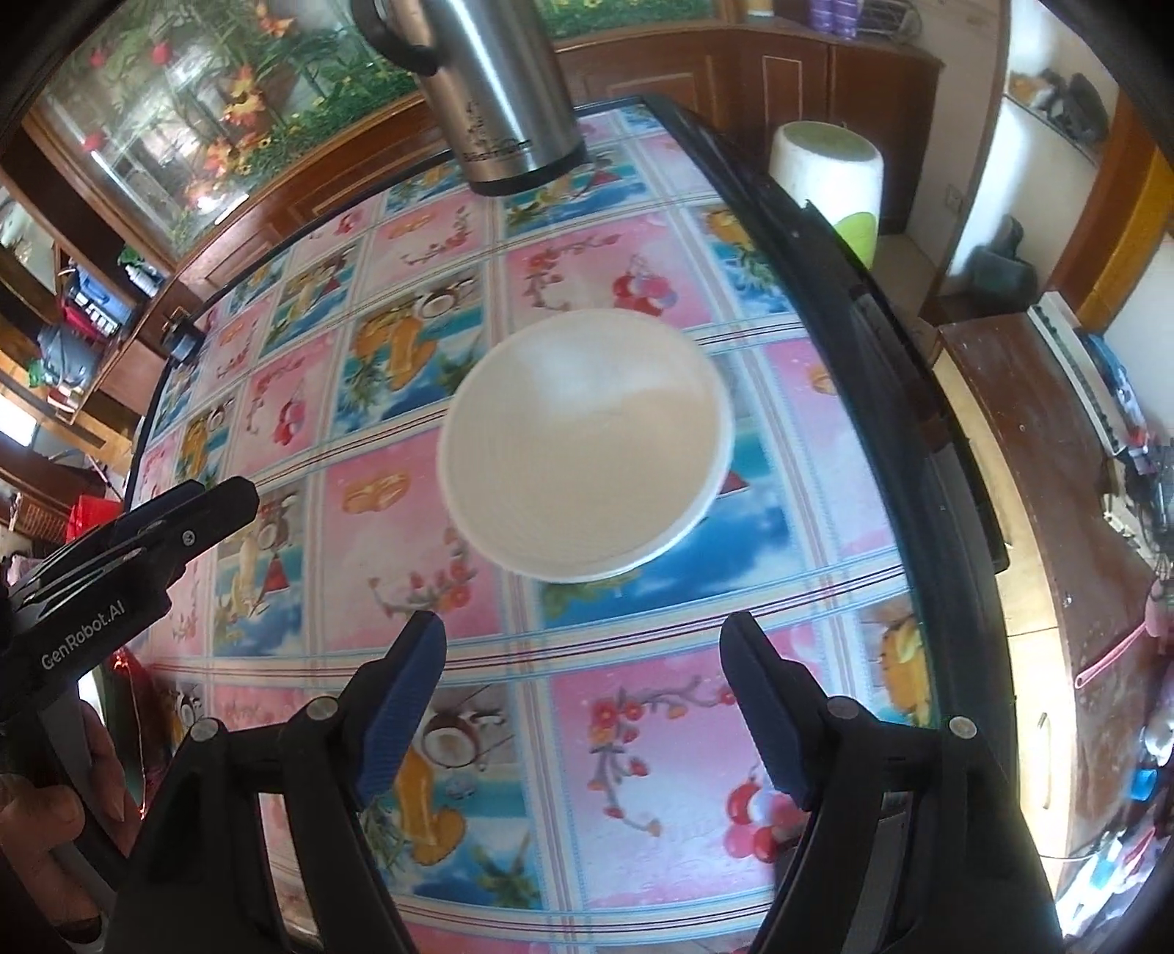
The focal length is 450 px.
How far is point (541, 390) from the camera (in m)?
0.224
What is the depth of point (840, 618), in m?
0.172
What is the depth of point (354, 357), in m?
0.312
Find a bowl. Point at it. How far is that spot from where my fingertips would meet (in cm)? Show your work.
Where the fingertips would meet: pixel (586, 621), depth ≈ 12.9 cm
Bowl: pixel (588, 439), depth ≈ 23.1 cm
Ahead = object depth − fingertip depth = 23.1 − 12.9 = 10.2 cm
Right of the fingertips ≈ 0.2 cm
Down from the fingertips ≈ -6.6 cm
Distance = √(ahead² + right² + down²) = √(10.2² + 0.2² + (-6.6)²) = 12.2 cm
